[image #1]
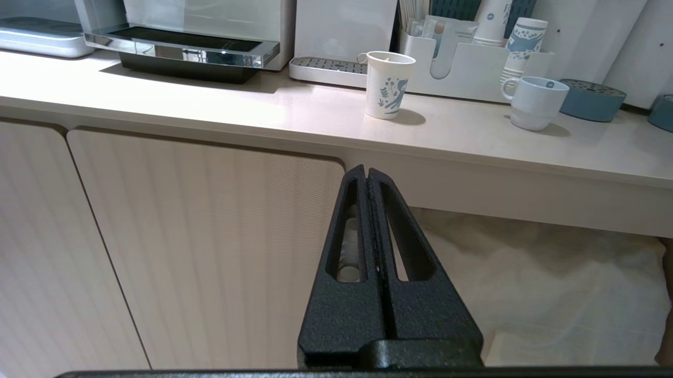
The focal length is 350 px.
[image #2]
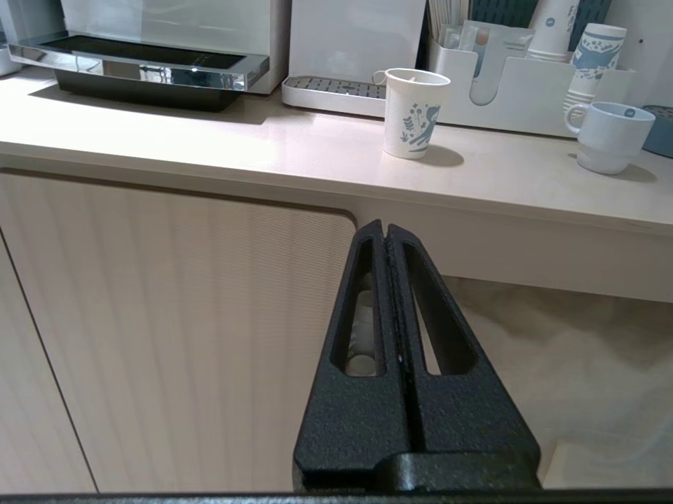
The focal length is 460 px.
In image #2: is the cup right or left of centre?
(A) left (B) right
(B)
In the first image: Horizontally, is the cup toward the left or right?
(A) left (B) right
(B)
